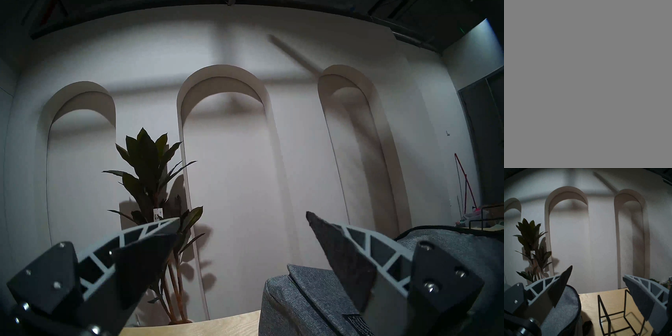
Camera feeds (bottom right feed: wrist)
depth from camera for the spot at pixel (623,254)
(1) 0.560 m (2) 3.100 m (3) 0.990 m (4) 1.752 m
4

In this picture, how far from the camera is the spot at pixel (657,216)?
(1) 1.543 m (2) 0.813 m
1

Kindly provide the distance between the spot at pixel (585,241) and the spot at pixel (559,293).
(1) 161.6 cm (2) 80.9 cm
1

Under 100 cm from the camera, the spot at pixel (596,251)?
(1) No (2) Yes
1

